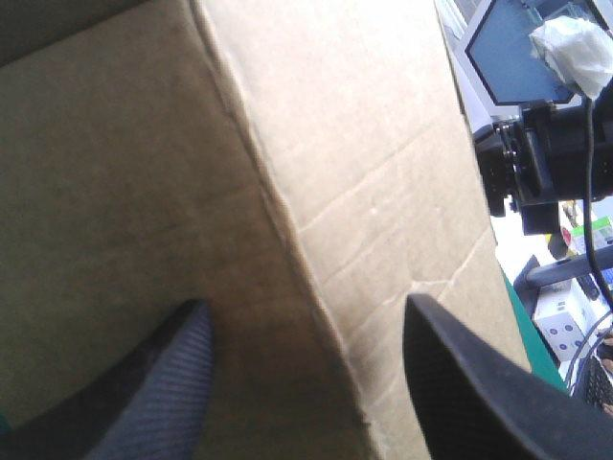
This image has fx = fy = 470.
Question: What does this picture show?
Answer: A close-up of a brown cardboard box between two dark, blurry gripper fingers, with black equipment and a cable in the background on the right.

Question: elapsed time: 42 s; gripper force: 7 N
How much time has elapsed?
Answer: 42 seconds have elapsed.

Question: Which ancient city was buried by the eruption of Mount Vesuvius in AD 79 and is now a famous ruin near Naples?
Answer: Pompeii

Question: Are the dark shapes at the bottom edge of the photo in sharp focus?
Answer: No, they are blurry.

Question: How much farther than the spot at [465, 365] is the spot at [101, 354] from the camera?
Answer: About 4.5 cm

Question: Let me know the depth of the box near [316, 241].
Answer: About 11.5 cm

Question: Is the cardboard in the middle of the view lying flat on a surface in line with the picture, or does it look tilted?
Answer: It looks tilted in the picture.

